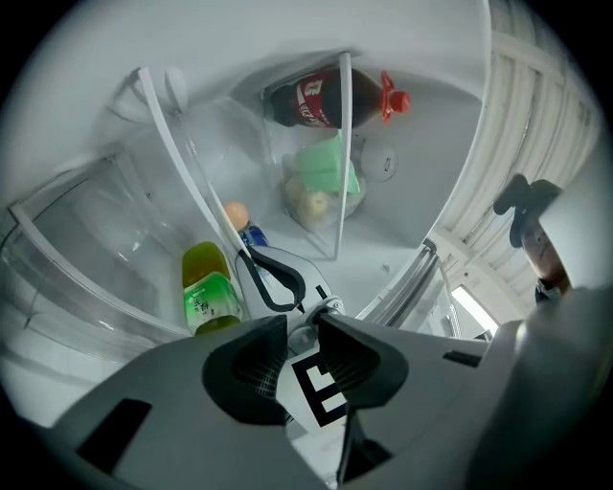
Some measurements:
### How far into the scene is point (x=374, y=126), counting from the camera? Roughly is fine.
Roughly 29 cm from the viewpoint.

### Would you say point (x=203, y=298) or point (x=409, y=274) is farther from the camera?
It would be point (x=409, y=274).

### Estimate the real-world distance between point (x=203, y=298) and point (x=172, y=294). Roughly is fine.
Close to 13 cm.

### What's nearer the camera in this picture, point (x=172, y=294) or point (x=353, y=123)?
Point (x=353, y=123) is closer.

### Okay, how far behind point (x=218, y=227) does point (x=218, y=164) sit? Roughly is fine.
Point (x=218, y=164) is 17 cm farther back.

